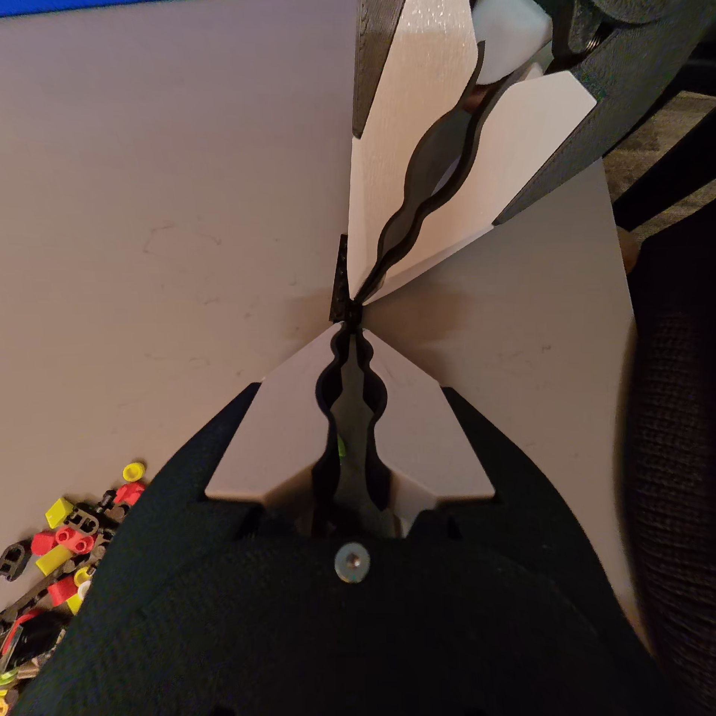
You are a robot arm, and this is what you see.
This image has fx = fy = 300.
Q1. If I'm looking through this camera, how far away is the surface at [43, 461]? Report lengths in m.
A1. 0.132 metres

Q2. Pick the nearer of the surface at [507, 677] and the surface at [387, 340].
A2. the surface at [507, 677]

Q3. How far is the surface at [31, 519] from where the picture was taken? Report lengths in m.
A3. 0.128 metres

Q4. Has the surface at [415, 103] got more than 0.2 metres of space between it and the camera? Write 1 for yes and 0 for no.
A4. 0

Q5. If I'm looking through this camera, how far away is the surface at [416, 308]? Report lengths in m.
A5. 0.166 metres

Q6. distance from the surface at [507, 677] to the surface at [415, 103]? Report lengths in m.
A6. 0.131 metres

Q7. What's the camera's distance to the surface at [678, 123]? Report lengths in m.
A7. 1.139 metres

